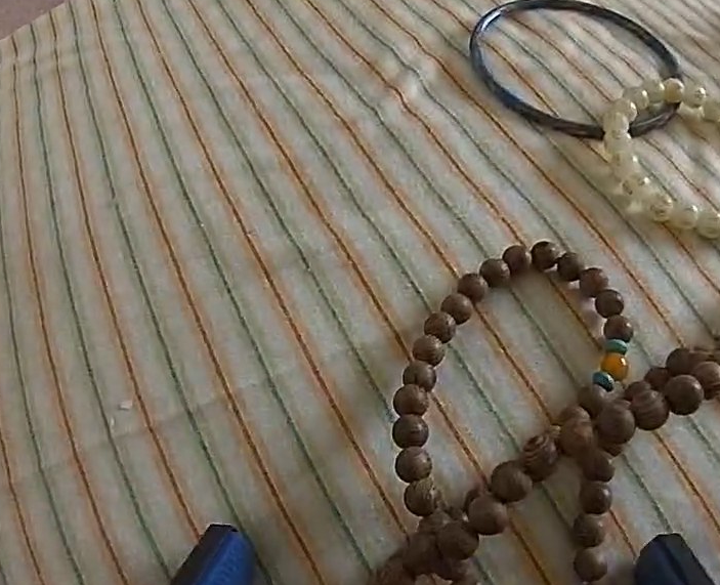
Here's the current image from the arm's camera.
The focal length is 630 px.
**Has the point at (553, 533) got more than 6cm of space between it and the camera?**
yes

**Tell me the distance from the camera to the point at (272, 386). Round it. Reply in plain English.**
The range from the camera to the point at (272, 386) is 13cm.

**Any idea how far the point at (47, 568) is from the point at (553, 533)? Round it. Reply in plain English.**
The real-world distance between the point at (47, 568) and the point at (553, 533) is approximately 11cm.

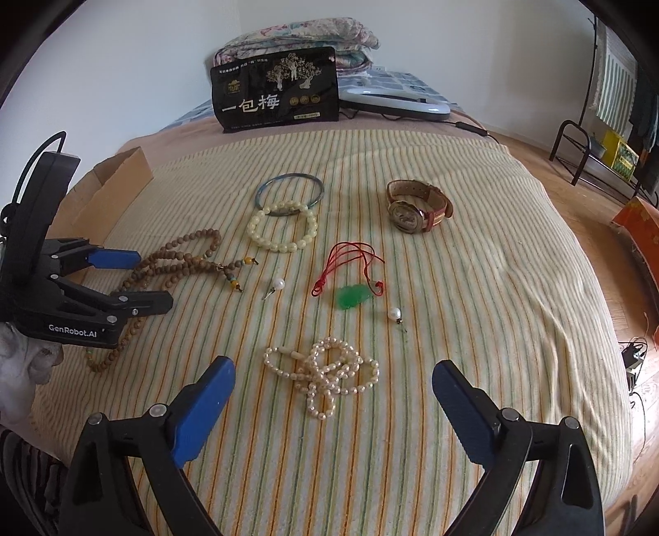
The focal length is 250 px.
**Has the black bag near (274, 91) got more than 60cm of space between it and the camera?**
no

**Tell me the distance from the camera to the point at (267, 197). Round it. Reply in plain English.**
The range from the camera to the point at (267, 197) is 24cm.

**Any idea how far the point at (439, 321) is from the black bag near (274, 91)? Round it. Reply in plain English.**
The real-world distance between the point at (439, 321) and the black bag near (274, 91) is approximately 45cm.

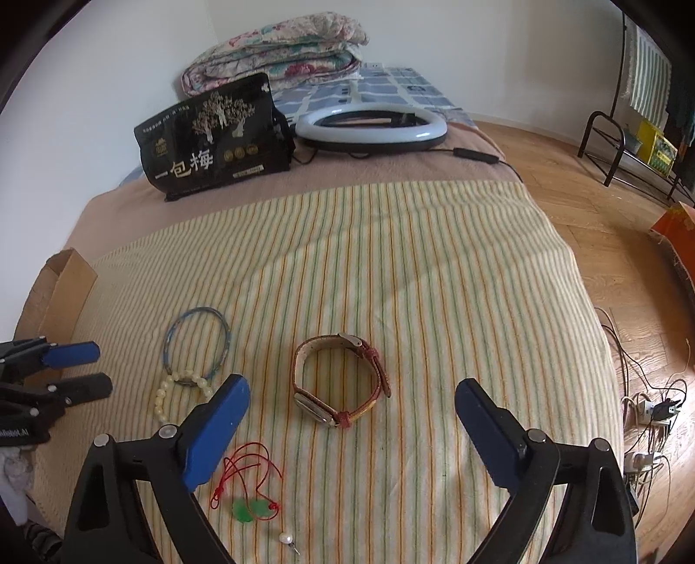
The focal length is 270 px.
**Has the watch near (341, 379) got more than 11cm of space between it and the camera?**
yes

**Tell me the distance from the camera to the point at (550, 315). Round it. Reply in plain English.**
The range from the camera to the point at (550, 315) is 17cm.

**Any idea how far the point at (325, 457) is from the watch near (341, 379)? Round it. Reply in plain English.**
The real-world distance between the point at (325, 457) and the watch near (341, 379) is approximately 5cm.

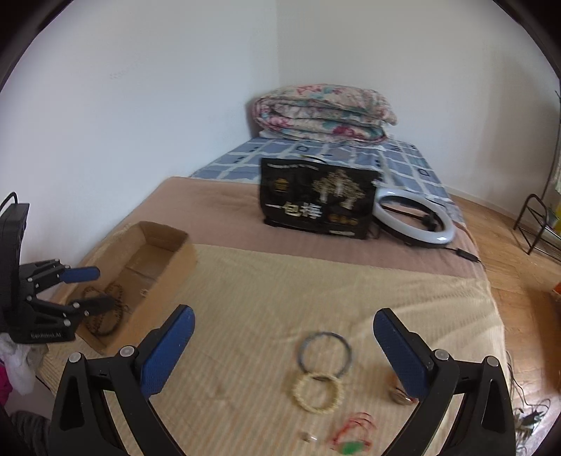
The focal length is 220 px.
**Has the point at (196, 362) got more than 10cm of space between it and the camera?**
yes

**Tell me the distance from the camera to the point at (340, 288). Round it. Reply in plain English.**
The range from the camera to the point at (340, 288) is 34cm.

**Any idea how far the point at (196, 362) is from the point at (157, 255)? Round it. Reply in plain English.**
The real-world distance between the point at (196, 362) and the point at (157, 255) is approximately 25cm.

